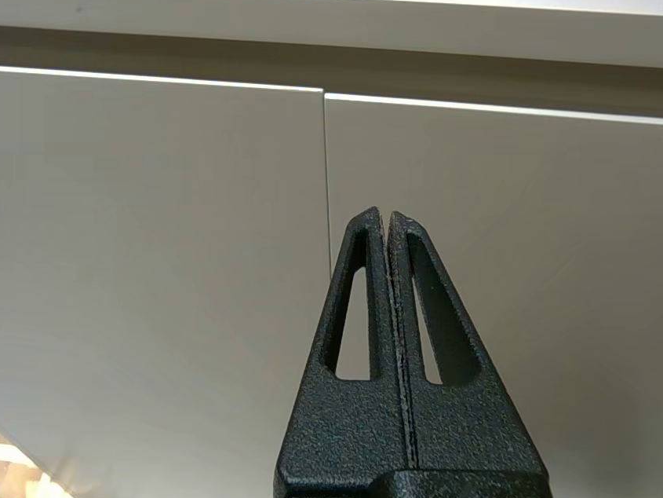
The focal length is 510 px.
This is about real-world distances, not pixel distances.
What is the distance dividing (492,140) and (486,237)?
71 millimetres

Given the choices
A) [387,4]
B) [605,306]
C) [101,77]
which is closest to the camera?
[387,4]

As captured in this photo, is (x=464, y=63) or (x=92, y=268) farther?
(x=92, y=268)

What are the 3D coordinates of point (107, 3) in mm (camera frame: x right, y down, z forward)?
(-106, -117, 243)

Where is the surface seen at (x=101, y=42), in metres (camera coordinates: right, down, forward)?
(-0.122, -0.110, 0.271)

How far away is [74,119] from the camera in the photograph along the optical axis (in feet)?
0.989

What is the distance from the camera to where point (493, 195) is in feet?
0.954

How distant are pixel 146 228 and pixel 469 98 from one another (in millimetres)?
234

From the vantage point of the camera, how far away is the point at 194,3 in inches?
9.31

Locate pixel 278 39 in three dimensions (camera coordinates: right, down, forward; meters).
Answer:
(-0.025, -0.100, 0.242)

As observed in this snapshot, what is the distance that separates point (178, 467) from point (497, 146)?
65.7 centimetres

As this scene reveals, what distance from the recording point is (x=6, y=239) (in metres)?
0.396

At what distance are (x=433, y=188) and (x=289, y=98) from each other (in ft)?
0.313

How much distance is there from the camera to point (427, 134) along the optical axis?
0.269 metres

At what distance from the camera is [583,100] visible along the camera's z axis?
0.814ft

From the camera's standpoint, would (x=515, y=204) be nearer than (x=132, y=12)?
No

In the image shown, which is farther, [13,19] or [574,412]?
[574,412]

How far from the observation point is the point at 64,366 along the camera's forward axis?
1.783ft

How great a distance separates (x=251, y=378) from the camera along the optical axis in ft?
1.634

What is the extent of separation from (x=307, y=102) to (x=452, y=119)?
0.076 metres

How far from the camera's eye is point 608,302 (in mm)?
341

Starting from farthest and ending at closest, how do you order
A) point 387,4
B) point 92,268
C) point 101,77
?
point 92,268
point 101,77
point 387,4

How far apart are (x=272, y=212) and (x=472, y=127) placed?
0.136 metres
